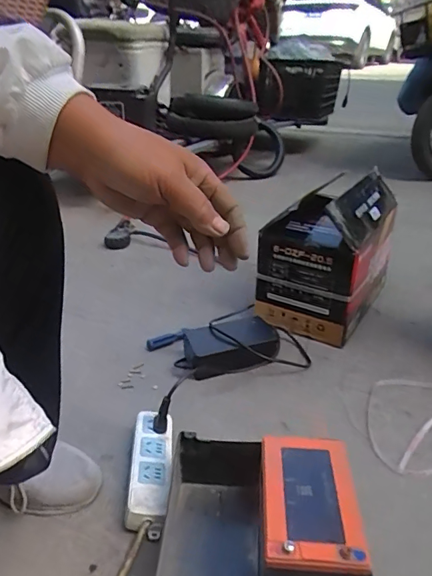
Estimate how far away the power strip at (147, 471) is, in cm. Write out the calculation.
Endpoints: (149, 410), (136, 532)
Physical span ≈ 16.4 cm
Span in the image = sqrt((149 - 136)^2 + (532 - 410)^2) = 123 px
Focal length ≈ 460 px
Distance from the camera = focal length * physical span / span in the image = 460 * 16.4 / 123 = 61.3 cm
